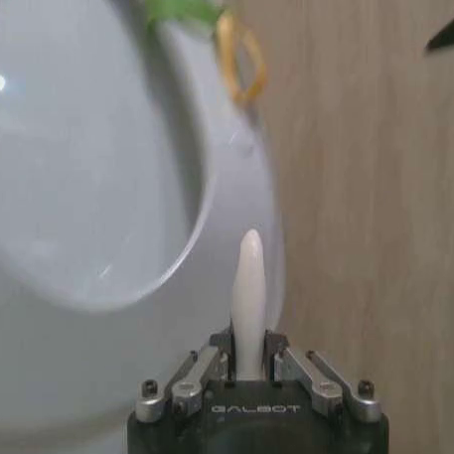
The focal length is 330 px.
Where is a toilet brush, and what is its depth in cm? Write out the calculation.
Position in the image: (248, 288)
Endpoints: (231, 304), (265, 304)
Span in pixels = 265 - 231 = 34 px
Actual span ≈ 1.9 cm
Distance from the camera = focal length × actual span / span in pixels = 330 × 1.9 / 34 = 18.4 cm
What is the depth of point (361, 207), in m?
0.573
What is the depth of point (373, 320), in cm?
54.8
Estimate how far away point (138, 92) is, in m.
0.346
